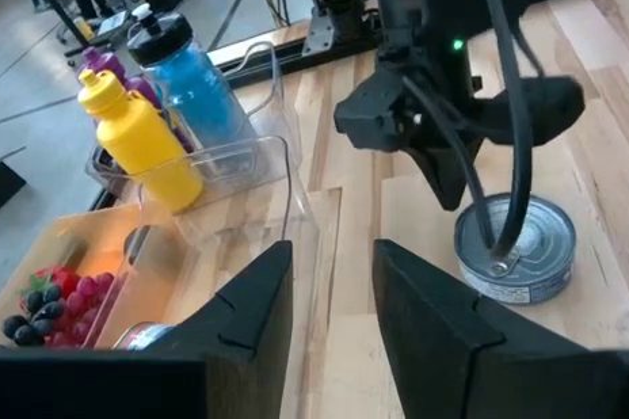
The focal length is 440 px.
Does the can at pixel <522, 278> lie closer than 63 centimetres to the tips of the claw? Yes.
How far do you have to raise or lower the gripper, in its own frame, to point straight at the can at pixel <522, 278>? Down: 11.5 centimetres.
